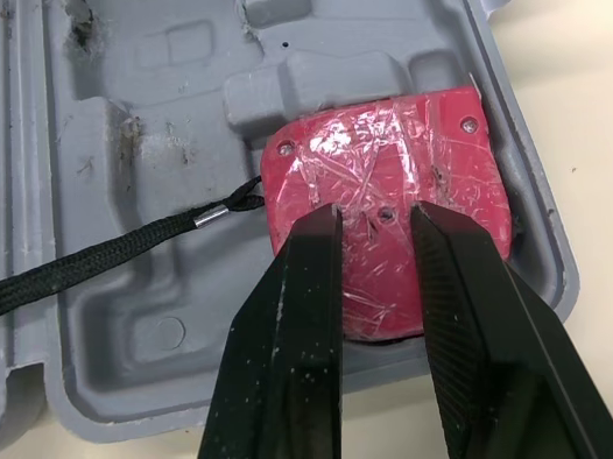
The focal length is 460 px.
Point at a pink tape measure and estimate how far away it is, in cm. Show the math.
Location: (389, 179)
Edges: (368, 103), (411, 336)
Span in the image = sqrt((411 - 368)**2 + (336 - 103)**2) = 237 px
Actual span ~ 5.6 cm
Distance = focal length * actual span / span in the image = 460 * 5.6 / 237 = 10.9 cm
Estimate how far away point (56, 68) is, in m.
0.13
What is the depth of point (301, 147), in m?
0.11
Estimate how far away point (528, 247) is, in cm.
10.9
